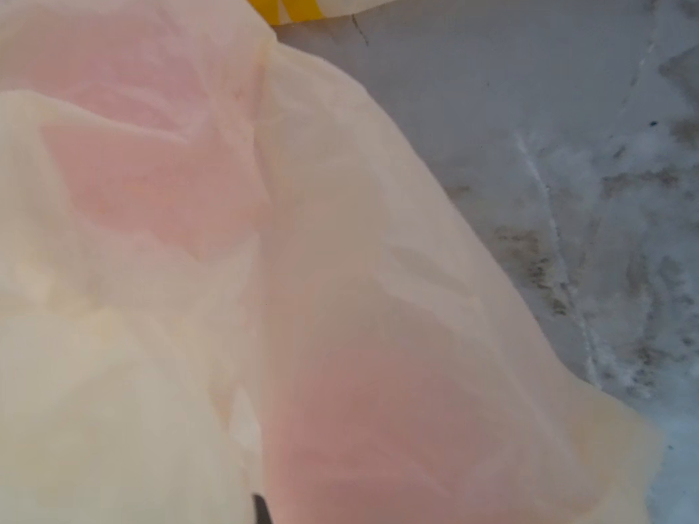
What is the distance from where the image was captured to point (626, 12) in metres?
0.174

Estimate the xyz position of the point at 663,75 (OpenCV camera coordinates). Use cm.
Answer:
(9.7, -5.6, 17.4)

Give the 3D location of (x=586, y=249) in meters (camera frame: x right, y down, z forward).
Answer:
(0.078, -0.004, 0.179)

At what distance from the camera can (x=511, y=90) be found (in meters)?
0.178

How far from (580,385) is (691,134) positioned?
3.27 inches

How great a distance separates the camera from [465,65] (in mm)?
179

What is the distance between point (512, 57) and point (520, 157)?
0.033 meters

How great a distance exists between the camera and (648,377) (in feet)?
0.588

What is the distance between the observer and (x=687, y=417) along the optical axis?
179 mm

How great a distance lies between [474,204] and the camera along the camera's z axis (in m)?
0.181

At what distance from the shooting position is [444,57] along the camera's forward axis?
0.589 ft

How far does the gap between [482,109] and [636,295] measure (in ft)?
0.255

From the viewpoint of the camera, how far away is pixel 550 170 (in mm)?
179

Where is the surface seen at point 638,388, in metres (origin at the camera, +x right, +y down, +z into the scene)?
(0.094, 0.040, 0.180)

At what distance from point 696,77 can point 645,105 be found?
0.048 feet

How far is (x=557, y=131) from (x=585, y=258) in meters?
0.042

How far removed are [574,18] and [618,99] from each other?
0.030 metres

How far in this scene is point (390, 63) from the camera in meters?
0.181
